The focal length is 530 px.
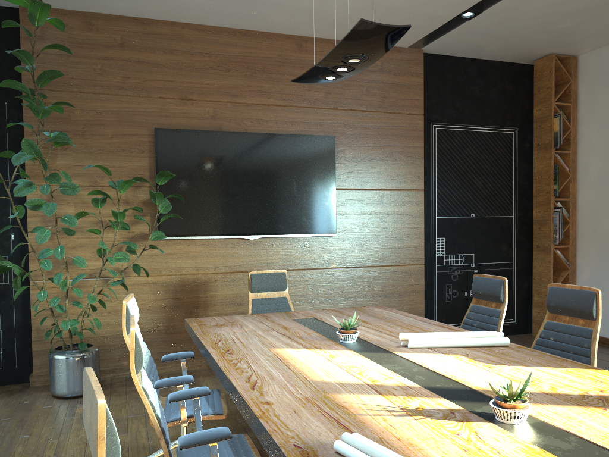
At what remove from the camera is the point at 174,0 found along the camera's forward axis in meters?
5.03

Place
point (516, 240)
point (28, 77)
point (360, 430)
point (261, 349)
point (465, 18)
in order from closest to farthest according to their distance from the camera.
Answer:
point (360, 430), point (261, 349), point (28, 77), point (465, 18), point (516, 240)

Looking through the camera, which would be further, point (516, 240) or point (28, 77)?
point (516, 240)

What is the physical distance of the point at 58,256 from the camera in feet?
14.6

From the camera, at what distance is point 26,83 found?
5.11 m

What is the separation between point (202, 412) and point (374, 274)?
12.0 ft

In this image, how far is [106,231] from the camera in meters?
5.41

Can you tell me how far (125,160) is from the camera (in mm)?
5442

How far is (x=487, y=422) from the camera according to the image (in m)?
1.94

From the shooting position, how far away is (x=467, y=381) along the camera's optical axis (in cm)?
246

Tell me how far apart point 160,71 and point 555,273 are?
5.58 meters

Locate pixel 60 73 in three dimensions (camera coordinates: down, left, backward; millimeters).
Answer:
(-1355, 1840, -3981)

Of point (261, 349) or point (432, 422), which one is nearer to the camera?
point (432, 422)

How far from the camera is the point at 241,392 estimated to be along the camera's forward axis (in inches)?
92.2

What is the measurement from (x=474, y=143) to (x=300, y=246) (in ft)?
9.19

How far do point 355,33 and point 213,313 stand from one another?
3.72 metres

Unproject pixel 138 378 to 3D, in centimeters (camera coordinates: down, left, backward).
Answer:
(54, 71, -227)

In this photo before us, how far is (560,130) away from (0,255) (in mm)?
6626

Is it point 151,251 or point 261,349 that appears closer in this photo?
point 261,349

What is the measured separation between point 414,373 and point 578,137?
18.6ft

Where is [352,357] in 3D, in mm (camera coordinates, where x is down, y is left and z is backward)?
(584, -266, -2932)

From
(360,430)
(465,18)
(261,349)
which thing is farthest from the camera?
(465,18)

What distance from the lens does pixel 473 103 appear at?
22.7 ft
